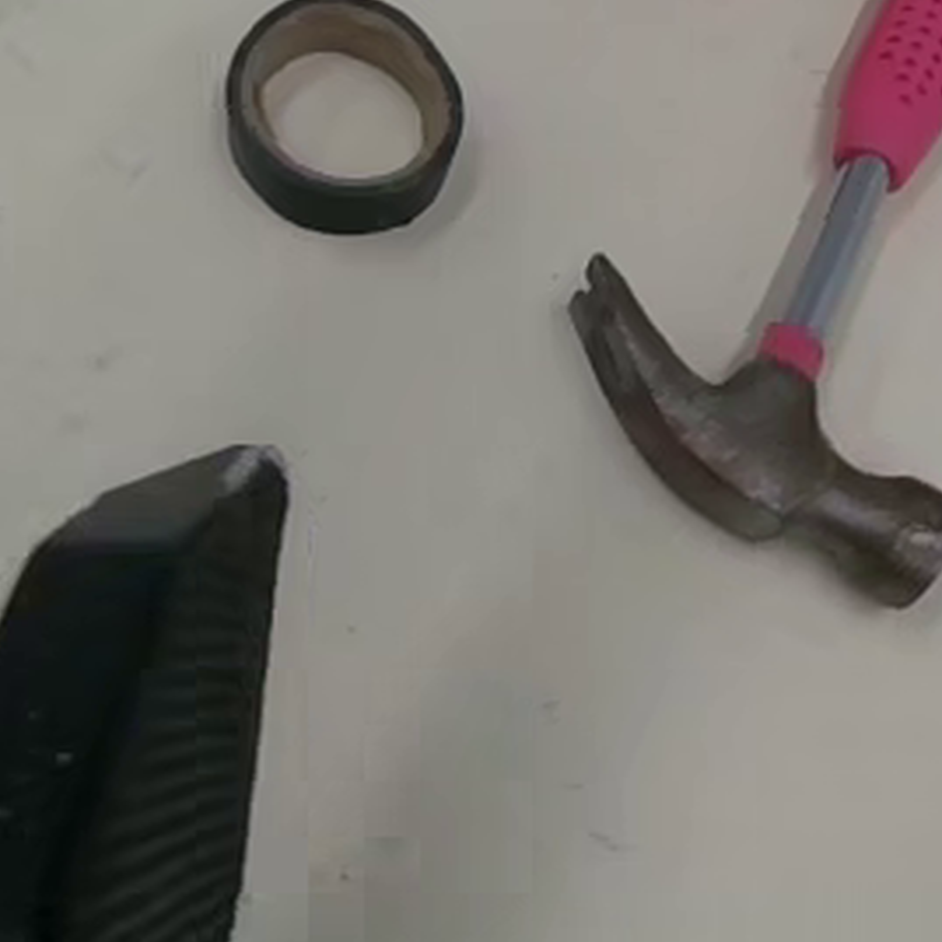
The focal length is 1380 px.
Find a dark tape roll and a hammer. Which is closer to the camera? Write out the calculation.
Dark tape roll: at (327, 22), depth ≈ 24.4 cm
Hammer: at (737, 442), depth ≈ 22.1 cm
Depths: 22.1 < 24.4
Closer to the camera: hammer
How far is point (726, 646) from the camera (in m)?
0.220
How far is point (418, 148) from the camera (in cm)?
24.6
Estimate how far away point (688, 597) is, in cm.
22.2
